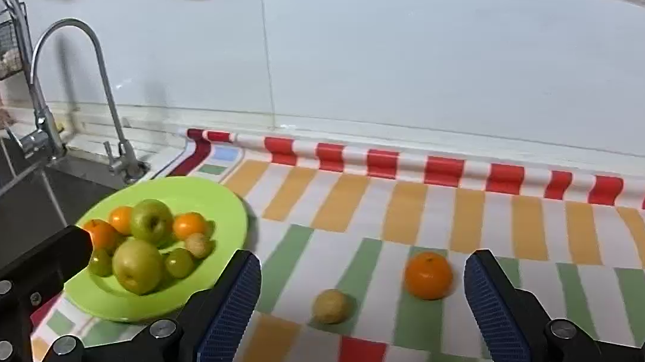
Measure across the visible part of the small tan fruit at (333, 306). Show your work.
Actual span: about 3.0 cm
Edges: (312, 306), (352, 306)
Span in pixels = 352 - 312 = 40 px
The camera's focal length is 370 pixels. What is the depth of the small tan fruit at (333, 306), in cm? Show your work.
Depth = focal length * actual span / span in pixels = 370 * 3.0 / 40 = 27.8 cm
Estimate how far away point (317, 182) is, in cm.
44.5
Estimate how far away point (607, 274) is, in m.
0.29
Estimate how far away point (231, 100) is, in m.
0.49
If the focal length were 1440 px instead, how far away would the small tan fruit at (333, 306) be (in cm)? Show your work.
Depth = focal length * actual span / span in pixels = 1440 * 3.0 / 40 = 108.0 cm
